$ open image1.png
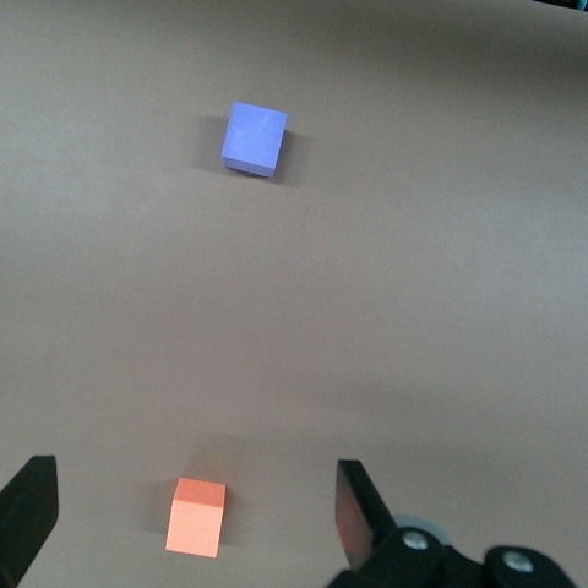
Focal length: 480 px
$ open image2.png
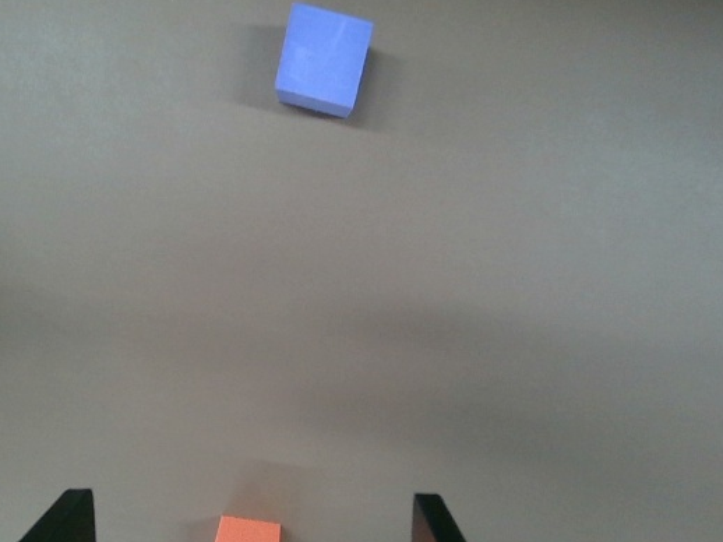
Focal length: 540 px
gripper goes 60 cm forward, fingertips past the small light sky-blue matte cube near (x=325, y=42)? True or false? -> True
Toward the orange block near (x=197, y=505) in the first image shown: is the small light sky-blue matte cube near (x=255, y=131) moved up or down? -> down
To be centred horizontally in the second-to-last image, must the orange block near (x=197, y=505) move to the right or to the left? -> right
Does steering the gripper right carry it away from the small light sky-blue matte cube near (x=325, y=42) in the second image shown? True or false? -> False
